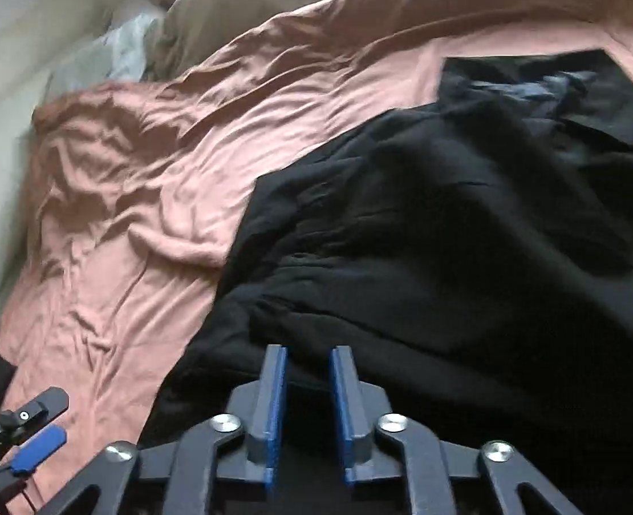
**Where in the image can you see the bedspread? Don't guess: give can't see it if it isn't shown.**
column 130, row 201

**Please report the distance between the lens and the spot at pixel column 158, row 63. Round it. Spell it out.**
eighty-six centimetres

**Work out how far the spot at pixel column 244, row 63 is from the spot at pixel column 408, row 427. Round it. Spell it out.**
seventy-two centimetres

